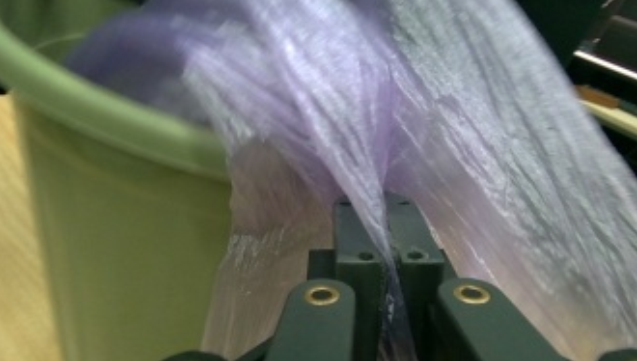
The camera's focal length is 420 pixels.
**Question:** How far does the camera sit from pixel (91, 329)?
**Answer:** 18.6cm

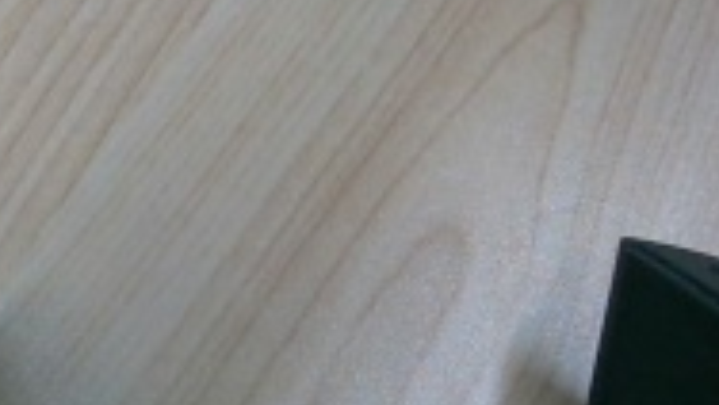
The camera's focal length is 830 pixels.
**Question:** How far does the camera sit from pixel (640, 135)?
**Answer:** 13.1cm

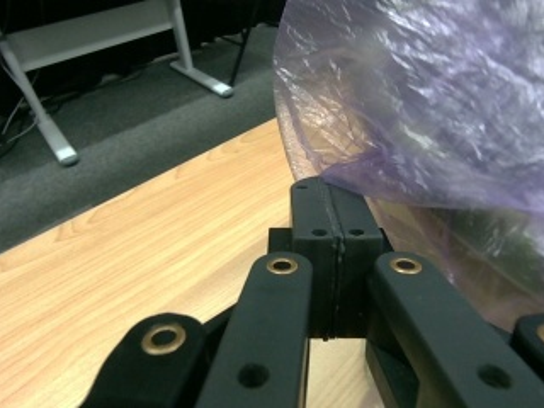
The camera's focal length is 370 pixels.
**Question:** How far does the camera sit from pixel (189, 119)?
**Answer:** 171.0cm

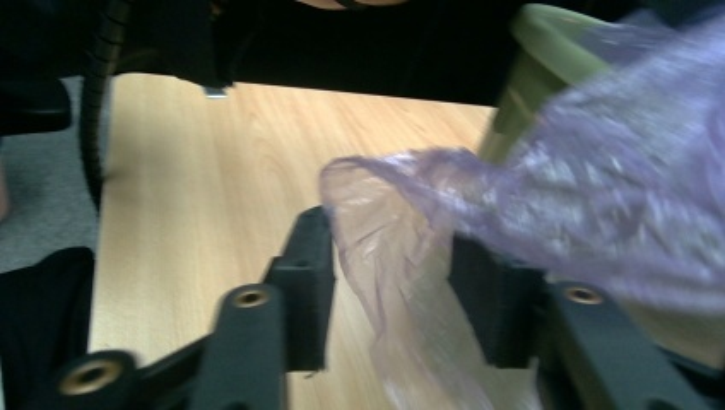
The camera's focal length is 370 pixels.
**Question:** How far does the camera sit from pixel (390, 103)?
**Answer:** 53.4cm

